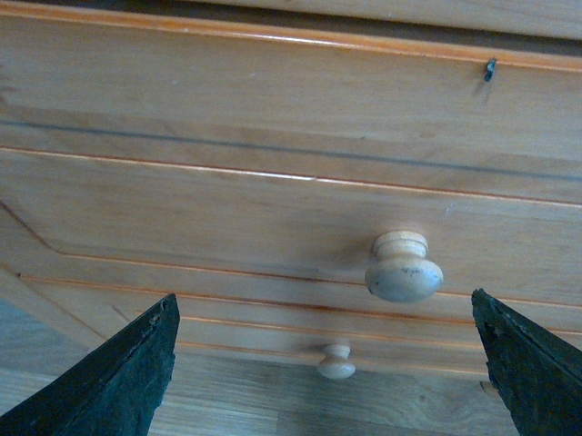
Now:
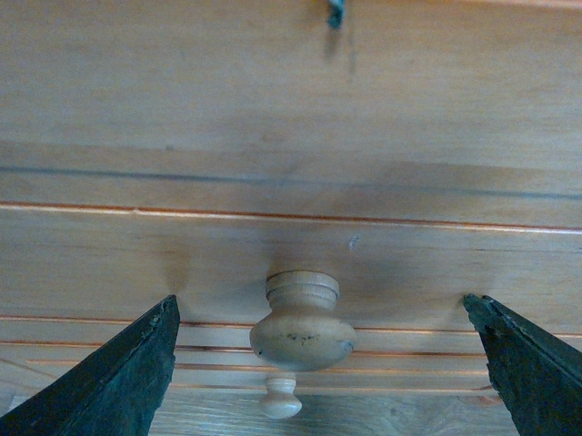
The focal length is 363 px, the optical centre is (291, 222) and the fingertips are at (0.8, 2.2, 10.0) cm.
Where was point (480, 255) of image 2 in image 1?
[536, 224]
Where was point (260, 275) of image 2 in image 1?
[374, 233]
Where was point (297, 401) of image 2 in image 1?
[351, 364]
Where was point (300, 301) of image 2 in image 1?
[404, 250]
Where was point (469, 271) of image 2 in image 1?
[526, 237]
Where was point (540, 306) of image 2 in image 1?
[575, 274]
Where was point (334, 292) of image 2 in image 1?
[425, 248]
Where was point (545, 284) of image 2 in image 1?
[579, 253]
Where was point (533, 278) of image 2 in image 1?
[572, 246]
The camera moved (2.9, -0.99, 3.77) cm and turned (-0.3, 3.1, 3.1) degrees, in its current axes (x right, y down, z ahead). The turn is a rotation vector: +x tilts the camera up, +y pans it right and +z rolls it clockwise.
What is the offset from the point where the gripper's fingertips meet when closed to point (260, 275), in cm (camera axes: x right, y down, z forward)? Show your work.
Same point in image 1: (374, 233)
Lens distortion: small
Corrected for the turn = (374, 233) rotated by (0.3, -3.1, -3.1) degrees = (354, 227)
Parallax in x = 354 − 260 = 94 px
Pixels from centre = 354 − 291 = 63 px
Depth = (focal length × move right − pixels from centre × move ahead) / parallax = (363 × 2.9 − 63 × 3.77) / 94 = (1052.7 − 237.51) / 94 = 815.19 / 94 = 8.7 cm
Right of the camera = (x − centre x) × depth / focal length = (260 − 291) × 8.7 / 363 = -0.7 cm
Down from the camera = (y − centre y) × depth / focal length = (275 − 222) × 8.7 / 363 = 1.3 cm
Offset = (right, down, depth) − fingertips = (-0.7, 1.3, 8.7) − (0.8, 2.2, 10.0) = (-1.5, -0.9, -1.3) cm
Between the fingers? maybe
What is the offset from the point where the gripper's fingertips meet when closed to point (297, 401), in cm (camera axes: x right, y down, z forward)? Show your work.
Same point in image 1: (351, 364)
Lens distortion: small
Corrected for the turn = (351, 364) rotated by (0.3, -3.1, -3.1) degrees = (338, 358)
Parallax in y = 358 − 401 = -43 px
Pixels from centre = 358 − 222 = 136 px
Depth = (focal length × move down − pixels from centre × move ahead) / parallax = (363 × (-0.99) − 136 × 3.77) / (-43) = (-359.37 − 512.72) / (-43) = -872.09 / (-43) = 20.3 cm
Right of the camera = (x − centre x) × depth / focal length = (297 − 291) × 20.3 / 363 = 0.3 cm
Down from the camera = (y − centre y) × depth / focal length = (401 − 222) × 20.3 / 363 = 10.0 cm
Offset = (right, down, depth) − fingertips = (0.3, 10.0, 20.3) − (0.8, 2.2, 10.0) = (-0.5, 7.8, 10.3) cm
Between the fingers? no
